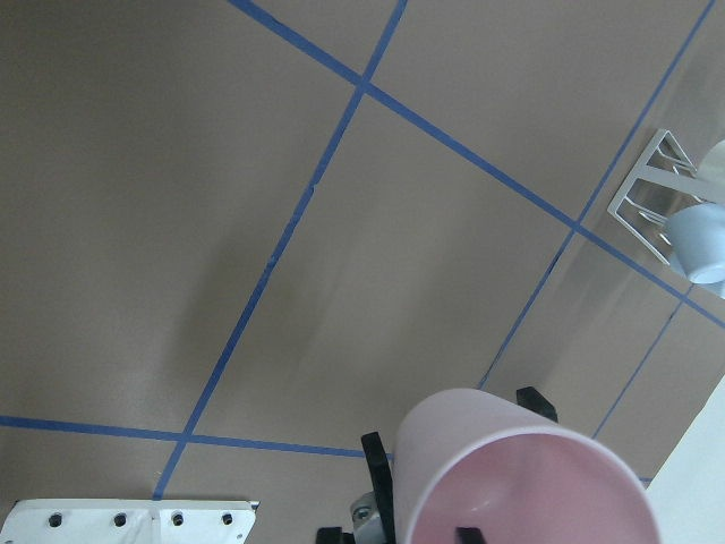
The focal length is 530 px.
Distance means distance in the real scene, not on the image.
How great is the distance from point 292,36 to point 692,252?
54.2 centimetres

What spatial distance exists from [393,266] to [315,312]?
10.2 centimetres

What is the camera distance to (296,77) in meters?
0.449

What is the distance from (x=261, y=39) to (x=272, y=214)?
150 millimetres

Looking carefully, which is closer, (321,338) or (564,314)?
(321,338)

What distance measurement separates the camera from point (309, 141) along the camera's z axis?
1.574ft

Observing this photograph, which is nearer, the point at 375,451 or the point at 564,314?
the point at 375,451

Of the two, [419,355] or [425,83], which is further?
[419,355]

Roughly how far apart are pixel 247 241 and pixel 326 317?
0.132 meters

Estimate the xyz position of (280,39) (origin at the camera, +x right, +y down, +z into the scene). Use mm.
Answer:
(-68, -193, 431)

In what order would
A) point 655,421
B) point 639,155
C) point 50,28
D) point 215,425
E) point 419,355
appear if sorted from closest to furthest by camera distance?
point 50,28 → point 215,425 → point 419,355 → point 639,155 → point 655,421

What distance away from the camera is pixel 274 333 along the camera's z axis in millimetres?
548

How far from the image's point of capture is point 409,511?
228mm

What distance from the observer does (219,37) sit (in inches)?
16.06

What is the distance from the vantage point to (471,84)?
541 mm

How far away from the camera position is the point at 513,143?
1.975ft

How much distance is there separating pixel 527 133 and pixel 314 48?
0.281 metres

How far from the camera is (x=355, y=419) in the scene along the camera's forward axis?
661 mm

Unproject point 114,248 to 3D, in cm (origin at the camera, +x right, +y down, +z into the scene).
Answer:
(-20.4, -2.2, 43.4)

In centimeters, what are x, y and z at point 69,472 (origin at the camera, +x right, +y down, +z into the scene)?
(-27.7, 18.6, 49.6)

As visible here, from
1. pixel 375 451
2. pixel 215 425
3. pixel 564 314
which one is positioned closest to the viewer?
pixel 375 451

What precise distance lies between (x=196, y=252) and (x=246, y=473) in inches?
11.24

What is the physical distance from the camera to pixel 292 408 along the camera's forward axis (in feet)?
1.975
